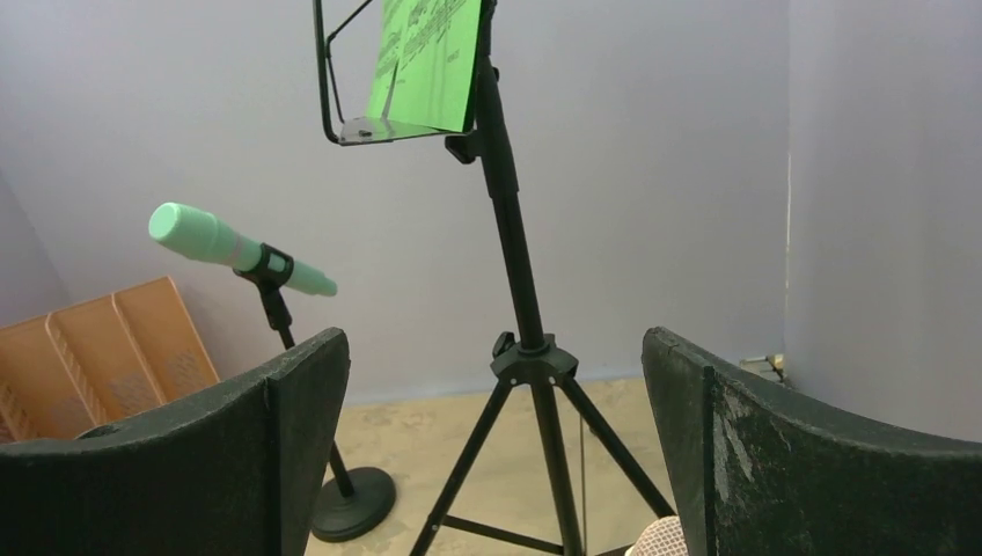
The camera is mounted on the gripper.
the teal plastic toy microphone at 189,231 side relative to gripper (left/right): left
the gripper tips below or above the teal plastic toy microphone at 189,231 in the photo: below
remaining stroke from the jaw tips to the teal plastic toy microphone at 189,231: 0.22 m
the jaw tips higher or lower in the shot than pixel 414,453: higher
